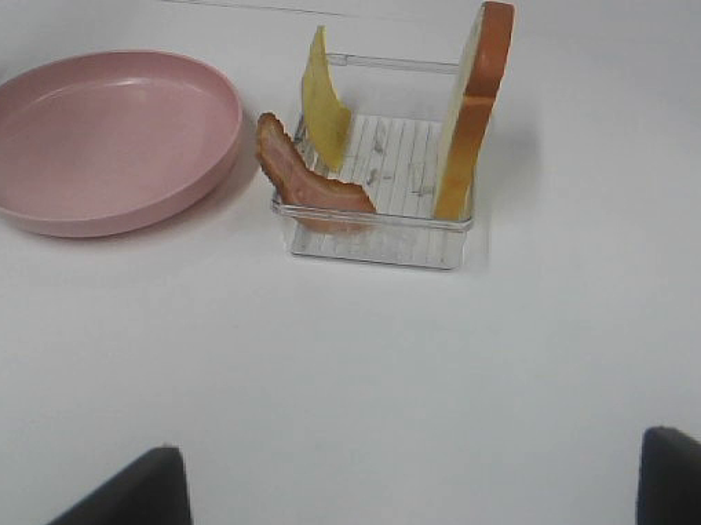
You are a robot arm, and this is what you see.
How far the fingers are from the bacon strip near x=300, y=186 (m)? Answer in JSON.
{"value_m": 0.372}
